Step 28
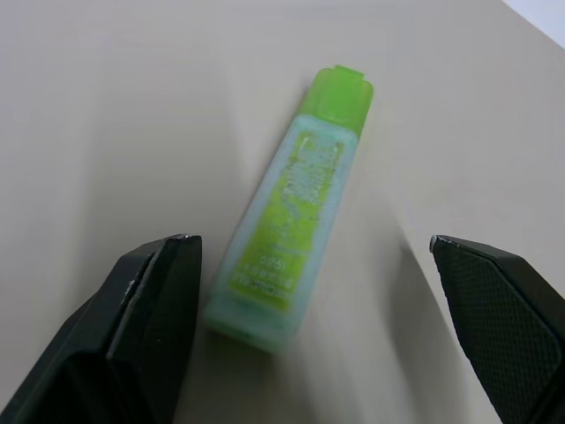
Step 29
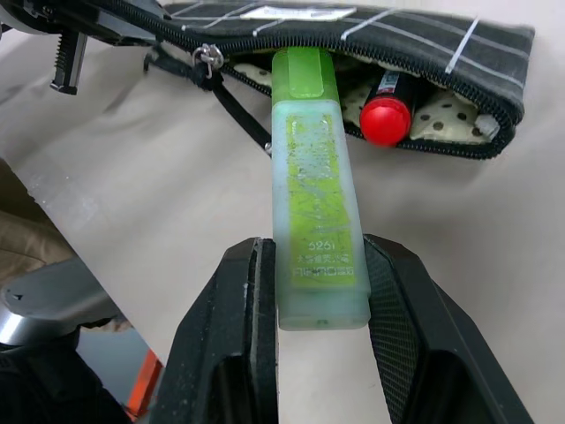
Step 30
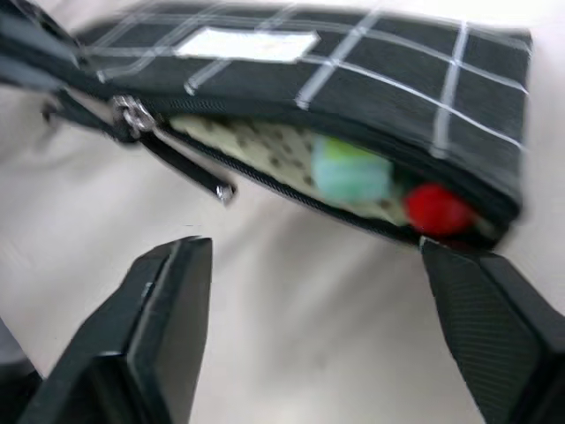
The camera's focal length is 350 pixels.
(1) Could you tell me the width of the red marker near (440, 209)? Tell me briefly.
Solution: 0.013 m wide.
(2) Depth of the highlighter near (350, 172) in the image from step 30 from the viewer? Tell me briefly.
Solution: Approximately 0.105 m.
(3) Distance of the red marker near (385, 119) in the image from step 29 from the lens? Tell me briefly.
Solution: Looks like 0.126 m.
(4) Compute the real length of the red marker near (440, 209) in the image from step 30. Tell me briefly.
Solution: It's about 0.018 m long.
